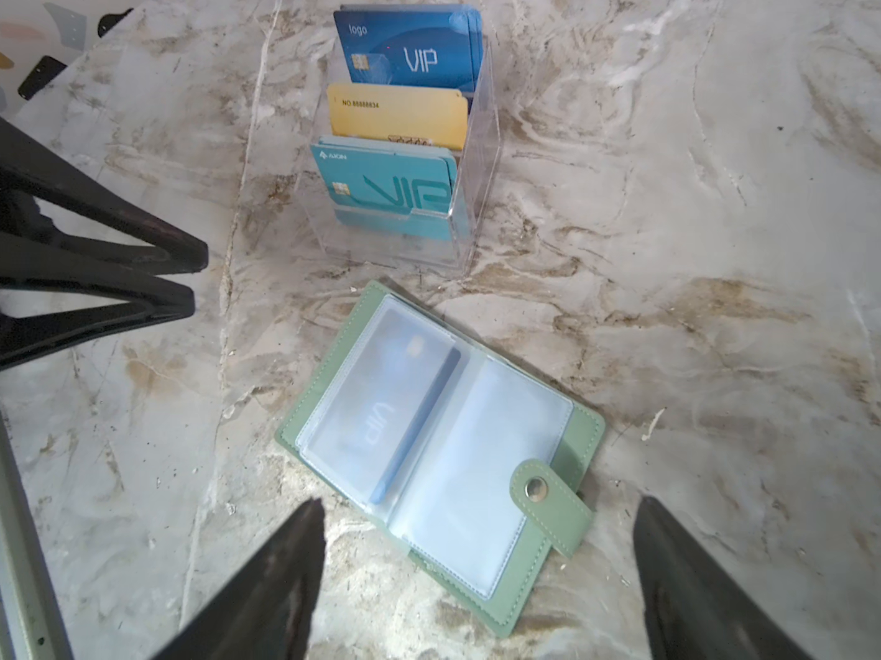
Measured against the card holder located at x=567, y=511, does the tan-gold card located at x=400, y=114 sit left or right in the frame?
left
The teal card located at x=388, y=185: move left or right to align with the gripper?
right
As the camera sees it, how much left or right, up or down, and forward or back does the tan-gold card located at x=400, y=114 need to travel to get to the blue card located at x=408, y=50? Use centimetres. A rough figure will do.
0 cm to the right / 4 cm up / 0 cm forward
